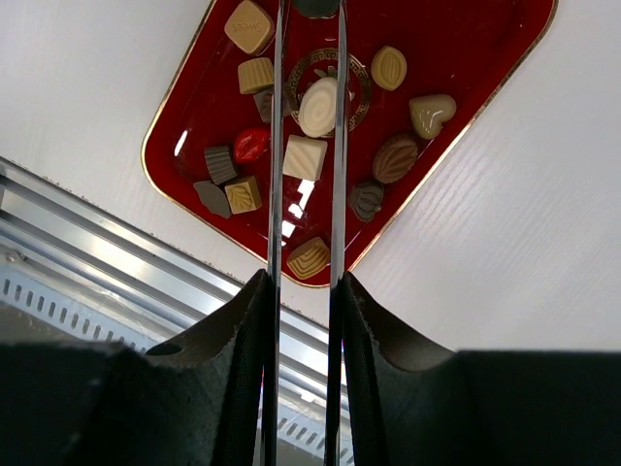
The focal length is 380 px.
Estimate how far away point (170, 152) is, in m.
0.269
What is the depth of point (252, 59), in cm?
23.1
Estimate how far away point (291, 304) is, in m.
0.309
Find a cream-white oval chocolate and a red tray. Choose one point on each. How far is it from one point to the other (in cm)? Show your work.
Cream-white oval chocolate: pixel (317, 107), depth ≈ 23.8 cm
Red tray: pixel (462, 48), depth ≈ 22.9 cm
Difference across the image ≈ 9.4 cm
Depth difference = 23.8 − 22.9 = 0.9 cm
Total distance = √(difference across the image² + depth difference²) = √(9.4² + 0.9²) = 9.4 cm
